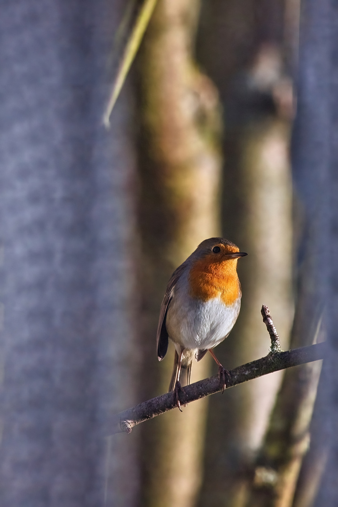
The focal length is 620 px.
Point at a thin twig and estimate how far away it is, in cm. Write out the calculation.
Position in the image: (213, 385)
Edge pixels: (109, 425), (324, 344)
Span in the image = √((324 − 109)² + (425 − 344)²) = 230 px
True span ≈ 15.1 cm
Depth = focal length × true span / span in the image = 620 × 15.1 / 230 = 40.7 cm
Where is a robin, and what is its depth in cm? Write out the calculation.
Position in the image: (199, 306)
Edge pixels: (178, 405), (222, 238)
Span in the image = √((222 − 178)² + (405 − 238)²) = 173 px
True span ≈ 12.9 cm
Depth = focal length × true span / span in the image = 620 × 12.9 / 173 = 46.2 cm
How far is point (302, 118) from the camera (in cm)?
56.3
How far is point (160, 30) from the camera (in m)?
0.547
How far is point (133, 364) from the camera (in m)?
0.560
